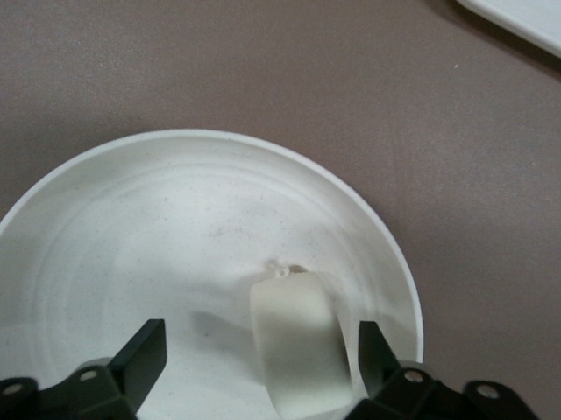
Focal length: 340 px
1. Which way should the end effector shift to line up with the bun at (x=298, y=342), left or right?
Right.
